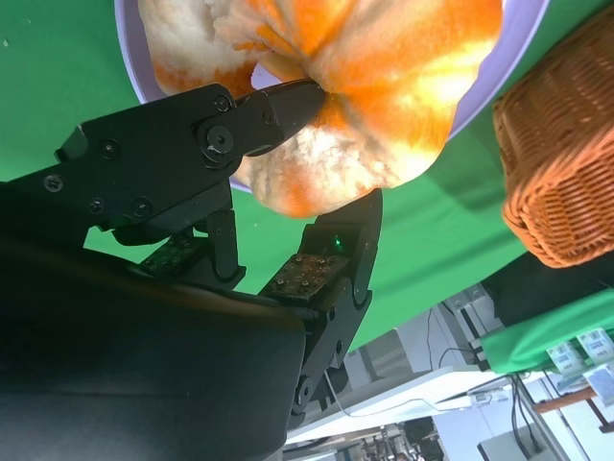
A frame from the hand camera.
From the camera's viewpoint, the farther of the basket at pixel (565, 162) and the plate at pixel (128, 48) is the basket.
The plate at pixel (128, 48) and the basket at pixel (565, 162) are 8.0 inches apart.
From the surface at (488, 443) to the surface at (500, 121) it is 38.0 inches.
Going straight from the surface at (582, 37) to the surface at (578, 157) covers 3.5 inches.
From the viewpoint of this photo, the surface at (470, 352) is 29.2 inches away.
